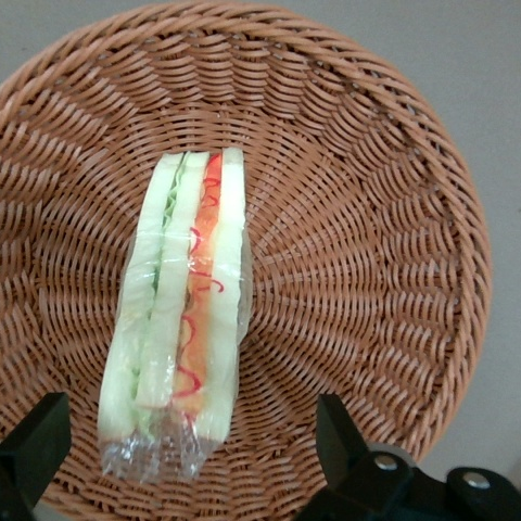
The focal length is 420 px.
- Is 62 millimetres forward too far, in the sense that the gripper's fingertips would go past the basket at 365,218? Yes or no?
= No.
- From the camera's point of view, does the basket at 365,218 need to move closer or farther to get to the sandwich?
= closer
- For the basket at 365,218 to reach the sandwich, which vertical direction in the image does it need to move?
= down
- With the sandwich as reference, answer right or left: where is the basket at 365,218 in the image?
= right
